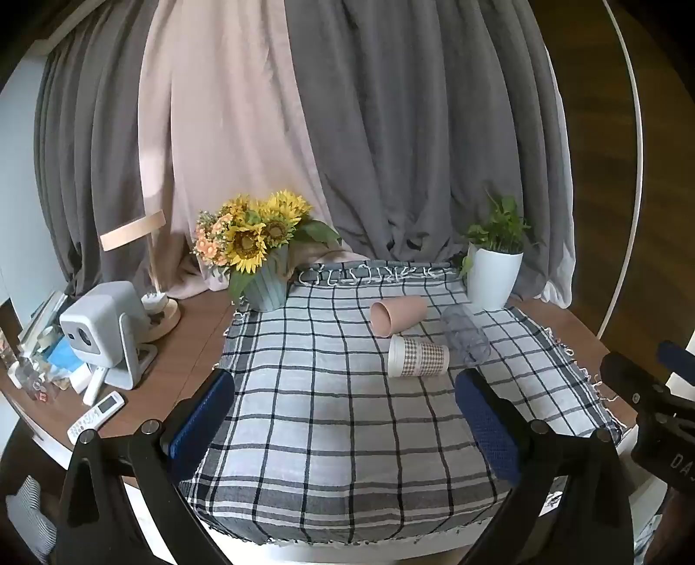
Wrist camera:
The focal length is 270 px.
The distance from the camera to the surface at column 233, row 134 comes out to 534 millimeters.
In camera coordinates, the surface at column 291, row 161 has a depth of 586 millimeters.
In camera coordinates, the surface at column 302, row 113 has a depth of 576 millimeters.
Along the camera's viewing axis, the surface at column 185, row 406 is 70 millimeters out.
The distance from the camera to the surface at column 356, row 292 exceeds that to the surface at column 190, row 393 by 297 millimeters.
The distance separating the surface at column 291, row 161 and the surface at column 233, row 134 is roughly 170 millimeters.
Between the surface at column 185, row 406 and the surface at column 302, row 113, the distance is 722 millimeters.
